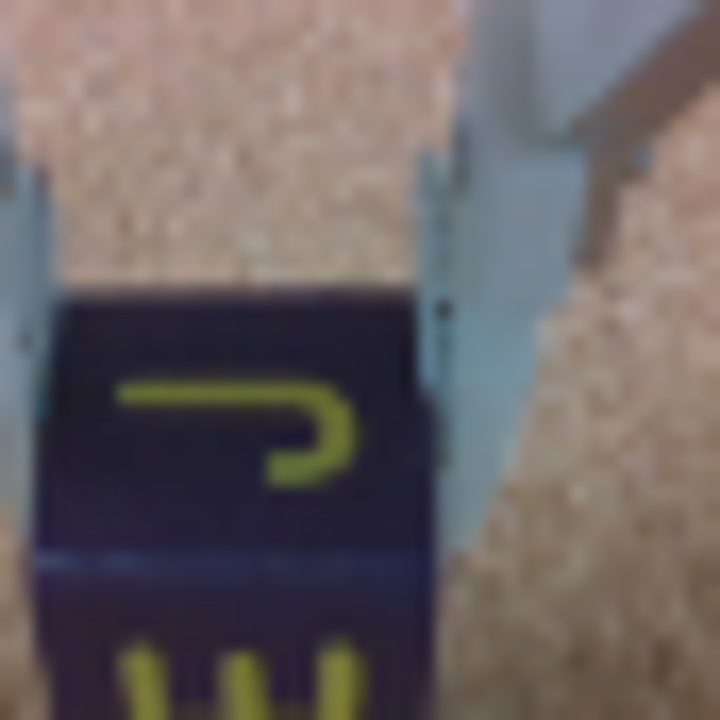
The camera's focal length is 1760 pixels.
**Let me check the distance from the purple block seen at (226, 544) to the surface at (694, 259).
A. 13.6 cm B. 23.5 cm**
A

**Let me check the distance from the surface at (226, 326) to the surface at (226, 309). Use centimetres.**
0.2 cm

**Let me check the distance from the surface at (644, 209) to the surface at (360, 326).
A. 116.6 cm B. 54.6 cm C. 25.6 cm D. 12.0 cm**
D

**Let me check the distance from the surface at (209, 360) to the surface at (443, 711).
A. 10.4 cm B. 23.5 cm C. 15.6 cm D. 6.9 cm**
D

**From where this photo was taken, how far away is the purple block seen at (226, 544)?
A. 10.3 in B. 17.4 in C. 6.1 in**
C

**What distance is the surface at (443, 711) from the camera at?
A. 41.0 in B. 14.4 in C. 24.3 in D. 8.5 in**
D

